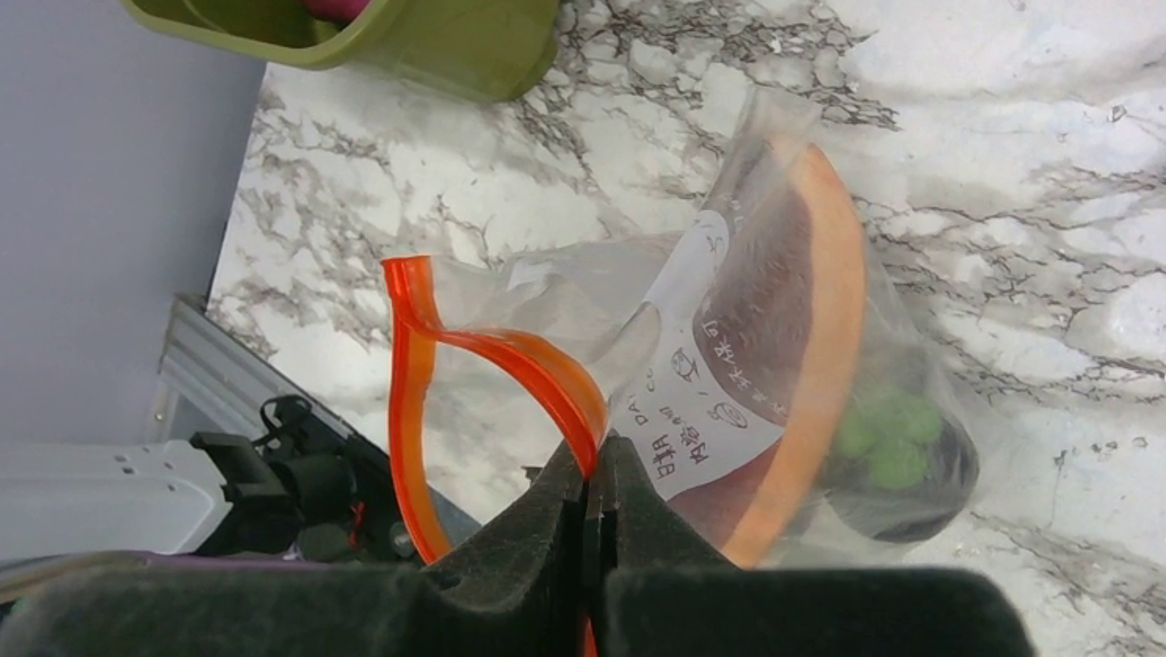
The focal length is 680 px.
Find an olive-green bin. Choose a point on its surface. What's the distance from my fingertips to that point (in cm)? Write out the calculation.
Where the fingertips would meet: at (597, 446), depth ≈ 14.9 cm
Olive-green bin: at (455, 35), depth ≈ 38.7 cm
Forward = object depth − fingertip depth = 38.7 − 14.9 = 23.8 cm
Right of the fingertips ≈ -9.3 cm
Down from the fingertips ≈ -20.6 cm
Total distance = √(forward² + right² + down²) = √(23.8² + (-9.3)² + (-20.6)²) = 32.8 cm
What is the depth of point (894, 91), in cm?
38.3
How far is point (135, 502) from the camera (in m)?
0.41
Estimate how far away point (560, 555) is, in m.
0.08
